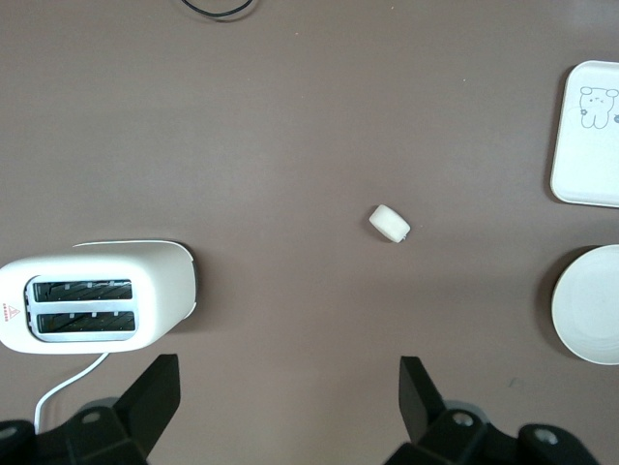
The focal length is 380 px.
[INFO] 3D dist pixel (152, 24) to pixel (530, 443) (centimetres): 70
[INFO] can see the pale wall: No
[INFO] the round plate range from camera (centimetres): 62
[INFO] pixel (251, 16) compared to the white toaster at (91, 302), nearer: white toaster at (91, 302)
